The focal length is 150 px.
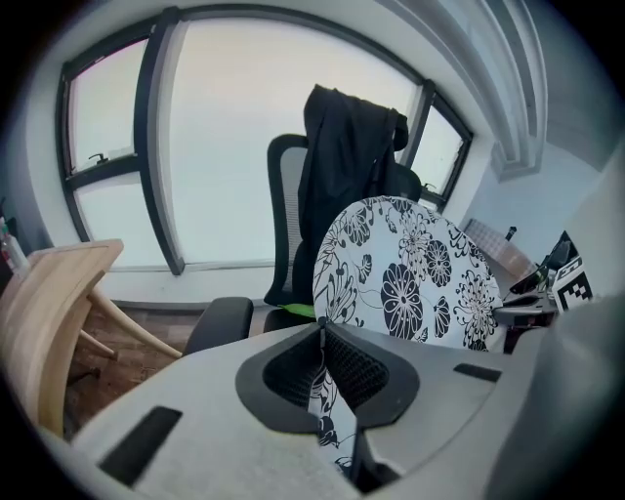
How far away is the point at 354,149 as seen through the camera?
0.378m

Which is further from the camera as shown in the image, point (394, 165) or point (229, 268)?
point (229, 268)

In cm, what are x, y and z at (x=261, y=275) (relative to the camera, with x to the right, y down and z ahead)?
(-41.3, 19.3, 105.2)

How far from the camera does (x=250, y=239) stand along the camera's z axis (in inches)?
39.66

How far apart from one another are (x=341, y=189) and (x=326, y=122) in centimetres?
20.1

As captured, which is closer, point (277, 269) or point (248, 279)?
point (277, 269)

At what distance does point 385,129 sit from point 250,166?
701 millimetres

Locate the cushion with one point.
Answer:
[405, 276]

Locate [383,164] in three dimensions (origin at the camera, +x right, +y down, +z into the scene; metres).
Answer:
(0.200, -0.257, 0.387)

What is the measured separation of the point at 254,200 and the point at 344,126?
0.686m

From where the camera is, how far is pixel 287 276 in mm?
446

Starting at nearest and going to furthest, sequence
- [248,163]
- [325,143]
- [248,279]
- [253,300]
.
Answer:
1. [325,143]
2. [248,163]
3. [253,300]
4. [248,279]

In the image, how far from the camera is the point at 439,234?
209 millimetres

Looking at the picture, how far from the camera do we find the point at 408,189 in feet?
1.503

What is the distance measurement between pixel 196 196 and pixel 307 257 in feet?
2.718

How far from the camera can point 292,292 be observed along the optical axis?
48.0cm

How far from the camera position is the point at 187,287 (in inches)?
31.99

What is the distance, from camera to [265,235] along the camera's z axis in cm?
102.5
